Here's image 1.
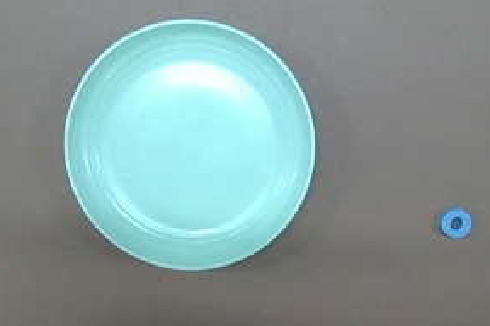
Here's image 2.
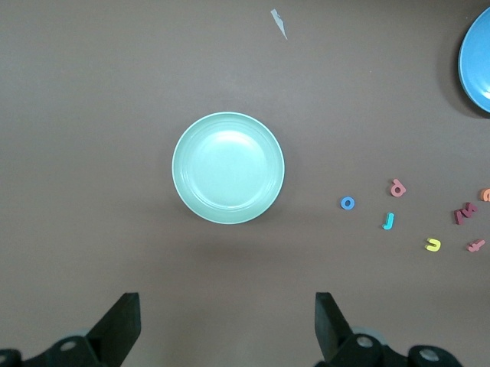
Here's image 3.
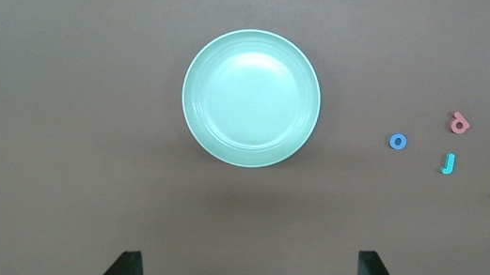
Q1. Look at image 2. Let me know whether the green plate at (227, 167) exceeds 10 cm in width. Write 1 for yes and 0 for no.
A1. 1

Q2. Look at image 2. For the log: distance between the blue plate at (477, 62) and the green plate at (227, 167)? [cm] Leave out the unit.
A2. 47.9

